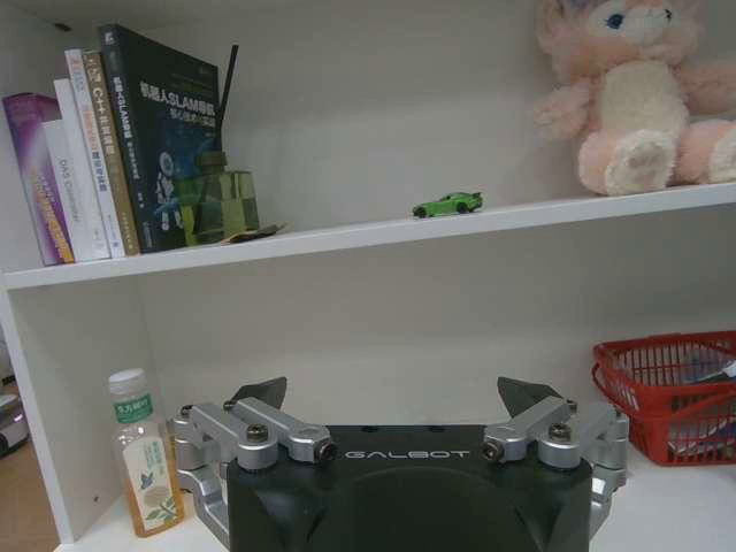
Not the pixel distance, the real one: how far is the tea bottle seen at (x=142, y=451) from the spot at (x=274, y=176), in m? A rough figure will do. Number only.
0.42
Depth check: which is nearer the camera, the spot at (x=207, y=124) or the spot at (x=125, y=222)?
spot at (x=125, y=222)
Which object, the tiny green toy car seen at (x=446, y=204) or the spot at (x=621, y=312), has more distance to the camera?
spot at (x=621, y=312)
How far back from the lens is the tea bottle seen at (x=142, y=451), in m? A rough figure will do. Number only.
0.54
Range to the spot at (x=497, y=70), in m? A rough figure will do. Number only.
0.64
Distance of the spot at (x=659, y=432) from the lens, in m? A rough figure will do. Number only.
0.55
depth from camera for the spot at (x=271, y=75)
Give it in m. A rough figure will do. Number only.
0.67
